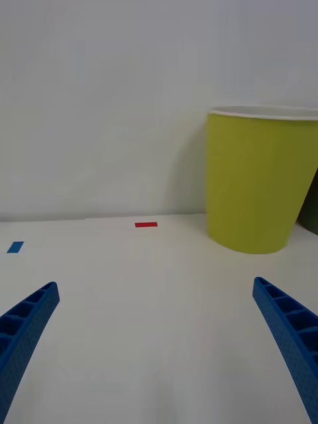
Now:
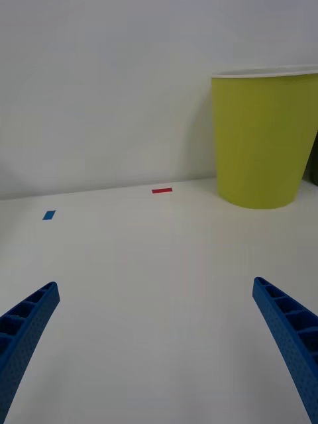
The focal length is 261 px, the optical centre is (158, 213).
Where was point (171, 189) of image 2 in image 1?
[156, 224]
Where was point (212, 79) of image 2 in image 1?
[209, 115]
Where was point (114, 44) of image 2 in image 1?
[107, 67]
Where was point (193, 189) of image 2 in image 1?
[179, 225]
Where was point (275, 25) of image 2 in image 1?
[271, 68]
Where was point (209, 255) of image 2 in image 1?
[198, 309]
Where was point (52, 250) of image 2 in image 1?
[14, 292]
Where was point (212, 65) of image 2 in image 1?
[207, 100]
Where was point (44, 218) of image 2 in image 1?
[9, 249]
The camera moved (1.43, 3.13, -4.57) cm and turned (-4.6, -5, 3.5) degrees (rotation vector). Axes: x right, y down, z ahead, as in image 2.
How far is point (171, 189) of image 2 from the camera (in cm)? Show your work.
Same point in image 1: (156, 224)
Lens distortion: small
With the camera's turn undone = (156, 224) rotated by (4.6, 5, -3.5) degrees = (179, 202)
Shift in y = 202 - 189 = 13 px
Pixels from centre = 202 - 213 = -11 px
Depth = (focal length * move down - pixels from centre * move ahead) / shift = (261 * 3.13 - (-11) * (-4.57)) / 13 = (816.93 - 50.27) / 13 = 766.66 / 13 = 59.0 cm
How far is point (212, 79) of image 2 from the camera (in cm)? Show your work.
Same point in image 1: (209, 115)
Lens distortion: small
With the camera's turn undone = (209, 115) rotated by (4.6, 5, -3.5) degrees = (228, 84)
Shift in x = 228 - 212 = 16 px
Pixels from centre = 228 - 158 = 70 px
Depth = (focal length * move right - pixels from centre * move ahead) / shift = (261 * 1.43 - 70 * (-4.57)) / 16 = (373.23 - (-319.9)) / 16 = 693.13 / 16 = 43.3 cm
